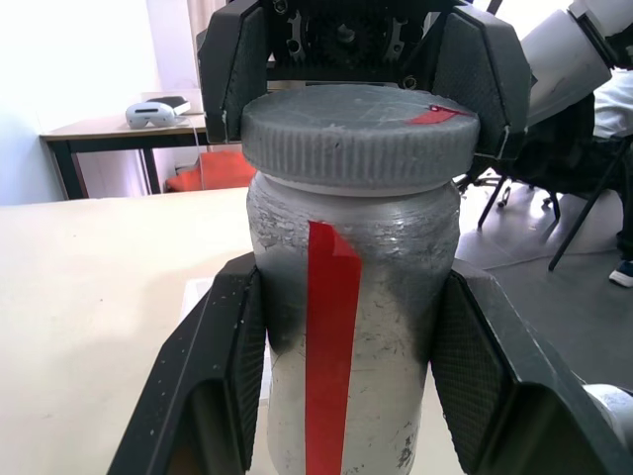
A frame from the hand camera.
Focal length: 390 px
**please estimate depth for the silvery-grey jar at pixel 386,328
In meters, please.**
About 0.075 meters.

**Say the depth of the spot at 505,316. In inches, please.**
The camera is 2.6 inches from the spot at 505,316.

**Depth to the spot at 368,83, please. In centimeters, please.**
Around 13.2 centimeters.

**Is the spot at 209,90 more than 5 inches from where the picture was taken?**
nope

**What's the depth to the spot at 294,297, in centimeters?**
Estimated at 7.6 centimeters.

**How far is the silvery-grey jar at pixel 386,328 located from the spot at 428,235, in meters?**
Best guess: 0.020 meters.

